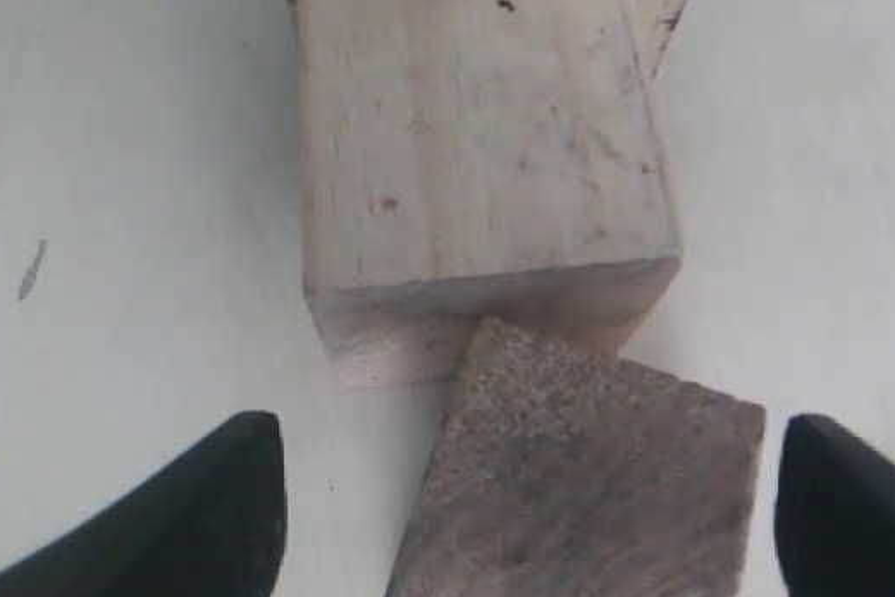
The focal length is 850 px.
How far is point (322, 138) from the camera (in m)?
0.129
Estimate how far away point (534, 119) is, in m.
0.134
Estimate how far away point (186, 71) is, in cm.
20.4
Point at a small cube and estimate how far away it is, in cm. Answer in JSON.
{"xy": [575, 522], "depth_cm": 12.1}
